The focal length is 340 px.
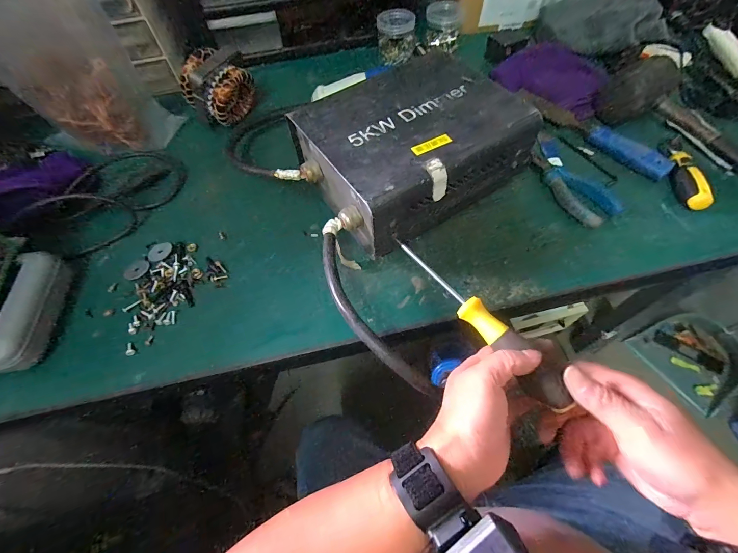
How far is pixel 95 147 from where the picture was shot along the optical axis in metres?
0.50

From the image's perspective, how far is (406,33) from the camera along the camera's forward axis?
570 mm

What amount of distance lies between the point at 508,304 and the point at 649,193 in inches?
9.77

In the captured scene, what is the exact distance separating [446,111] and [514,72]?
28.2 cm

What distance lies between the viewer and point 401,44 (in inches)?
22.71

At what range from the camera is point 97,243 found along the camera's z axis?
40.6 centimetres

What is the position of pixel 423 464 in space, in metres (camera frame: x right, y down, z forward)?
(0.037, 0.129, 0.230)

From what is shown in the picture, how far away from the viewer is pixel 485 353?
0.29 metres

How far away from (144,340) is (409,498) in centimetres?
30.6

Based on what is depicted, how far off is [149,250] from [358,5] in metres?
0.53

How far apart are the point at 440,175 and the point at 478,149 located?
0.166 feet

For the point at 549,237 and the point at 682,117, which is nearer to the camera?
the point at 549,237

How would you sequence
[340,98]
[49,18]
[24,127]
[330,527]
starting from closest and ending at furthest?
[330,527] < [340,98] < [49,18] < [24,127]

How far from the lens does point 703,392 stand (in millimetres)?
1047

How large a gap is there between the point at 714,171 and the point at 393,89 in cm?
43.2

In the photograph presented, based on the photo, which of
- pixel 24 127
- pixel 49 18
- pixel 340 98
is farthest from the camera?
pixel 24 127

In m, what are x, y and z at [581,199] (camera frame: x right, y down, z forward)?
(0.260, -0.094, 0.412)

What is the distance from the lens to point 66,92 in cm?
46.2

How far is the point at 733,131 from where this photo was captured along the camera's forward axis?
0.51 m

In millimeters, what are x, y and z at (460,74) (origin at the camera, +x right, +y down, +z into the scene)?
(108, -239, 397)

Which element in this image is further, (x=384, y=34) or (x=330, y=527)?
(x=384, y=34)

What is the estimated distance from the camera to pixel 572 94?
19.96 inches

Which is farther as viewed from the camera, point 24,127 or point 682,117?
point 24,127
